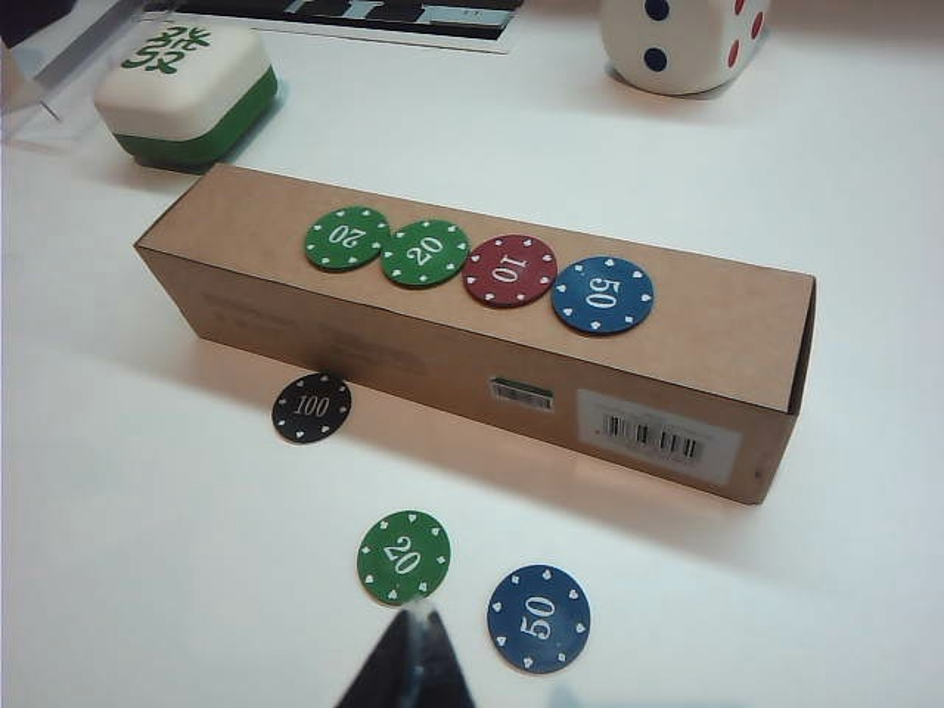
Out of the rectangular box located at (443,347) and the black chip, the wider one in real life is the rectangular box.
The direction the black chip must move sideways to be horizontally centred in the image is right.
